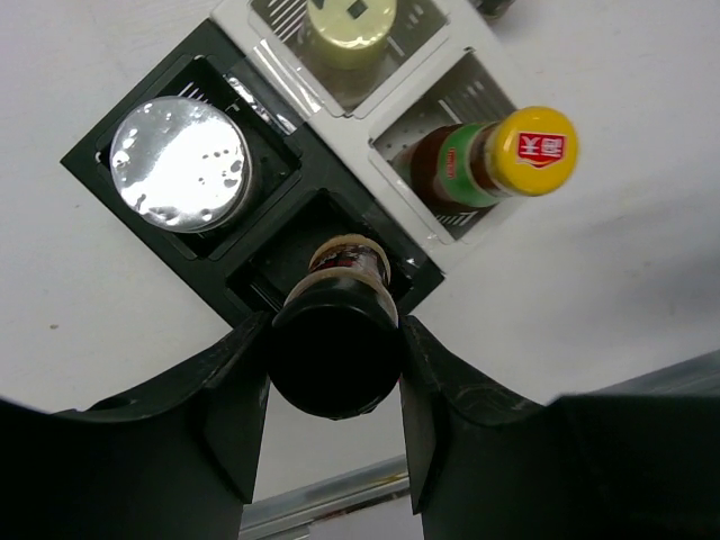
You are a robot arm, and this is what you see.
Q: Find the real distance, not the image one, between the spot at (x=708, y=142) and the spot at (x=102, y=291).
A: 547 mm
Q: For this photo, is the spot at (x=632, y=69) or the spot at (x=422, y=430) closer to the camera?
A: the spot at (x=422, y=430)
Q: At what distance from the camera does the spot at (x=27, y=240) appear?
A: 350 mm
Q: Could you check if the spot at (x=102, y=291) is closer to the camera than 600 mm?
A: yes
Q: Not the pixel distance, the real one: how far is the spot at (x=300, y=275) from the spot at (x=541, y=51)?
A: 276 mm
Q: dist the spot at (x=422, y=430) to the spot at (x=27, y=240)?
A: 380 mm
